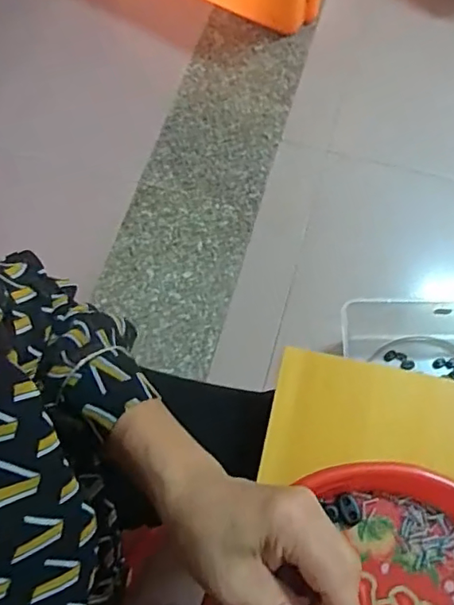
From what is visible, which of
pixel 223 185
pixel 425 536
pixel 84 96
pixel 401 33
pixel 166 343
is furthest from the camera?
pixel 84 96

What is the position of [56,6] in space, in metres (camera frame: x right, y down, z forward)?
(-0.472, -0.837, 1.515)

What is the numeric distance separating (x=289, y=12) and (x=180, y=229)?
0.58m

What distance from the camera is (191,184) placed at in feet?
3.57

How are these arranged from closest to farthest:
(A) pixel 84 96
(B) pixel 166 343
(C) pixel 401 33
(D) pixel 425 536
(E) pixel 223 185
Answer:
(D) pixel 425 536
(B) pixel 166 343
(E) pixel 223 185
(C) pixel 401 33
(A) pixel 84 96

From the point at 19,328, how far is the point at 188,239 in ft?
2.40

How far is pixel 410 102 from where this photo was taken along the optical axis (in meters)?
1.43

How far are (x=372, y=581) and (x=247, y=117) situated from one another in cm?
97.0

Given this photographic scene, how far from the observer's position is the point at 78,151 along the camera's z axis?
1.64m

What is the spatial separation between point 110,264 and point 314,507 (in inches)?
32.20

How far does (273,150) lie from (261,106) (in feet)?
0.41

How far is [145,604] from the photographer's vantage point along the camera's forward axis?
2.867 ft

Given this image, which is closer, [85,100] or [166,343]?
[166,343]

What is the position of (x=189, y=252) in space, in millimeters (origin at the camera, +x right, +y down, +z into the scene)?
(-68, -99, 1035)

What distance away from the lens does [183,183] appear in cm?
109.2

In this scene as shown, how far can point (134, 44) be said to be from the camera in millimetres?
1477

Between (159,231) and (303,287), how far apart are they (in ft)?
1.00

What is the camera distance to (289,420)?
1.327 ft

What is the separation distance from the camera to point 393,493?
38.0 centimetres

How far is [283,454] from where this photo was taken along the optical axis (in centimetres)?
39.3

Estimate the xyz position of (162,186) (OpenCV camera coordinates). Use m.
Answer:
(-0.127, -0.239, 1.092)

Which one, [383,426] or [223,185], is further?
[223,185]

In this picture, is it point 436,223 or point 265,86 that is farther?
point 265,86
